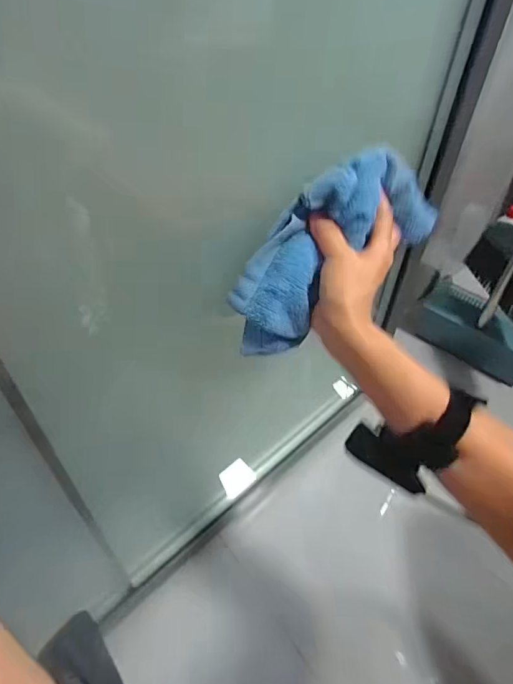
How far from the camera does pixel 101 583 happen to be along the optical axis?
56.3cm

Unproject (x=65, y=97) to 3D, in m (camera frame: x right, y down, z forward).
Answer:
(-0.244, -0.313, 0.463)

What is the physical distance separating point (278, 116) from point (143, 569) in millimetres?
671

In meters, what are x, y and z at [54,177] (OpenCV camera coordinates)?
(-0.263, -0.215, 0.488)

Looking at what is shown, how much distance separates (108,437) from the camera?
57.9 cm

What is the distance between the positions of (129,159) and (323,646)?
0.739m

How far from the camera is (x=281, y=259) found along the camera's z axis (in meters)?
0.348

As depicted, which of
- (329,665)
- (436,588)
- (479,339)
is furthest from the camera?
(479,339)

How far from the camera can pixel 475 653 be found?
664 millimetres

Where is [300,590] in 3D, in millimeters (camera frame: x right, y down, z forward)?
(61, 361, 682)

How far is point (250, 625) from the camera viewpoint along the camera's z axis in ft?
2.169

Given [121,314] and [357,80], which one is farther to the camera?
[121,314]

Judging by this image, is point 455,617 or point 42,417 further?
point 455,617

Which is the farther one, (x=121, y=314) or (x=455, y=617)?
(x=455, y=617)

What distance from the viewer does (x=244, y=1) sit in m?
0.480

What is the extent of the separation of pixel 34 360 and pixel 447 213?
0.933 m

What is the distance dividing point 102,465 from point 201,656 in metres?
0.301

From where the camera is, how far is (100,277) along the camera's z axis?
565mm

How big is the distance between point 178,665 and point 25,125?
734 mm

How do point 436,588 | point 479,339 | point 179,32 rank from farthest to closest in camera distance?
1. point 479,339
2. point 436,588
3. point 179,32

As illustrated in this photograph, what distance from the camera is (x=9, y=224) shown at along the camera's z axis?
0.459 meters

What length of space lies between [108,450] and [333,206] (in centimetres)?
44.5

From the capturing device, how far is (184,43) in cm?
49.9
